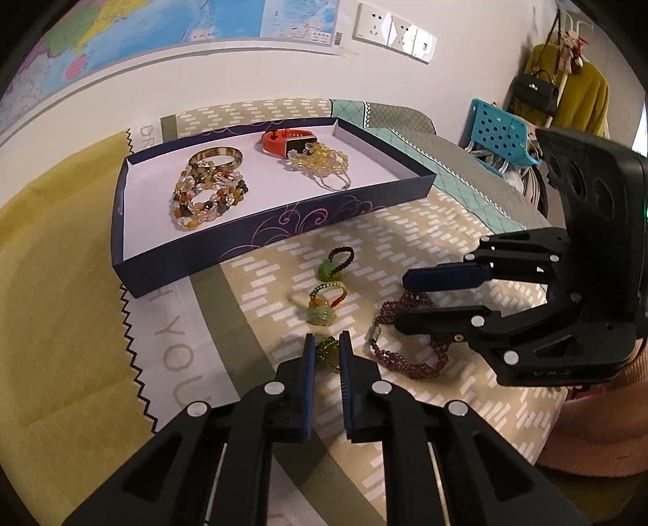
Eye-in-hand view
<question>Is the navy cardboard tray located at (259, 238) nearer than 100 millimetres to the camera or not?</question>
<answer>no</answer>
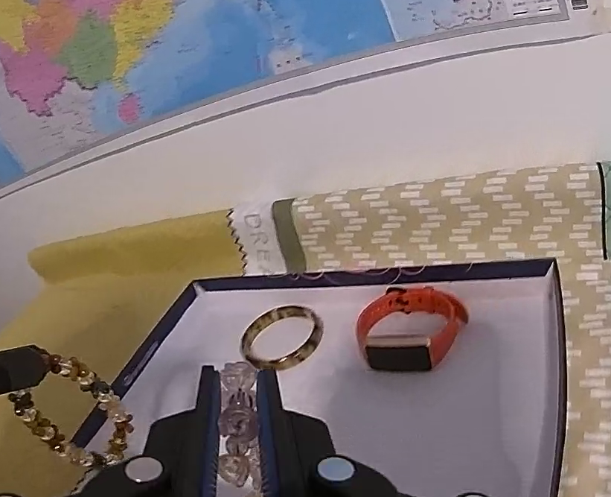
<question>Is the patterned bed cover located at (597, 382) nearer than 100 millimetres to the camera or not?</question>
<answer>no</answer>
